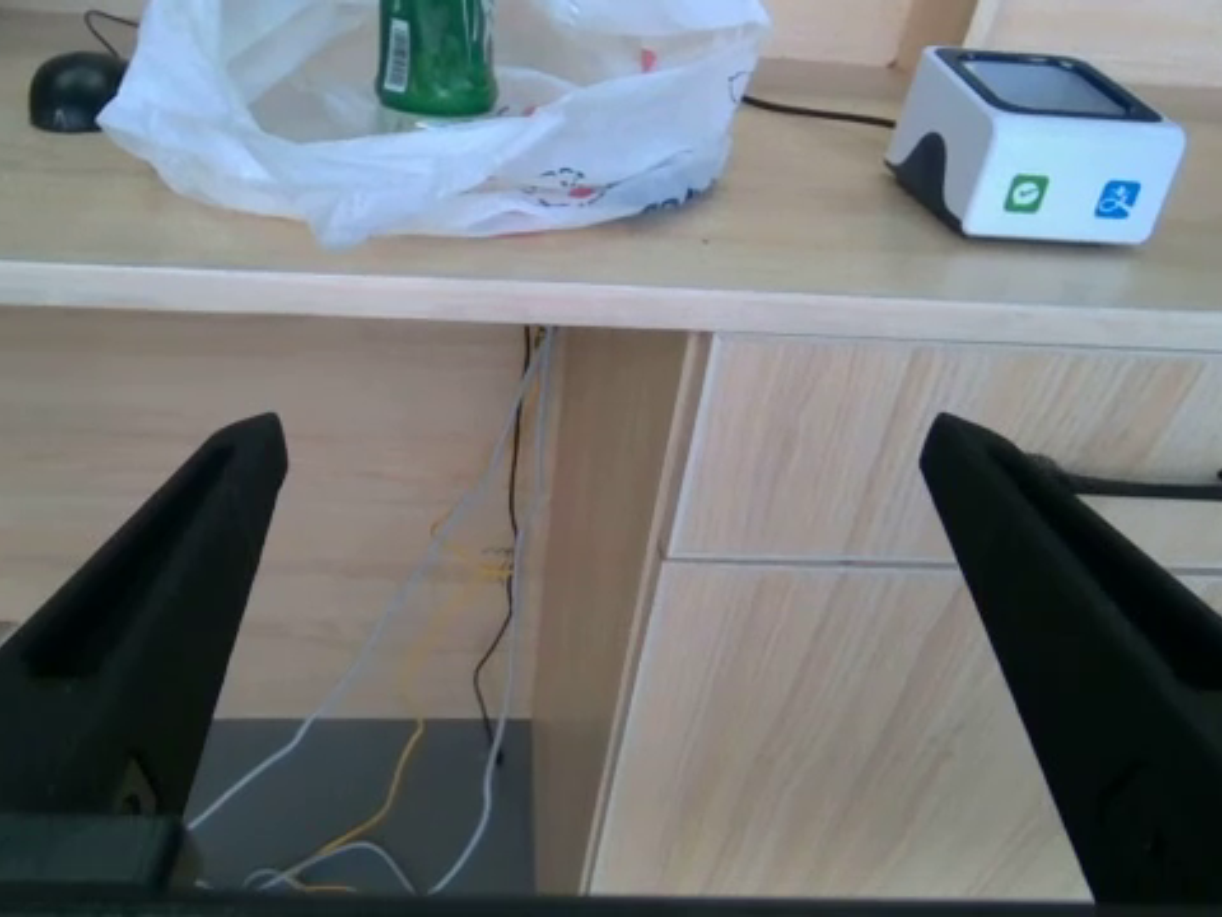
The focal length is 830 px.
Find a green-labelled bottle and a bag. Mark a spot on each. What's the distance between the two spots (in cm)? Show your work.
Green-labelled bottle: at (434, 85), depth ≈ 42.7 cm
Bag: at (642, 151), depth ≈ 36.2 cm
Gap across the image ≈ 11.6 cm
Depth gap = 42.7 - 36.2 = 6.5 cm
Distance = √(gap across the image² + depth gap²) = √(11.6² + 6.5²) = 13.3 cm
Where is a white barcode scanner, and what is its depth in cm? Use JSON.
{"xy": [1034, 154], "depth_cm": 34.8}
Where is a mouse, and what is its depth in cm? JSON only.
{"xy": [77, 77], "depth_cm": 44.0}
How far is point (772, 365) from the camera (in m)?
0.35
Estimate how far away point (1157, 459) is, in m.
0.42
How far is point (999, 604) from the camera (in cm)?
10.8
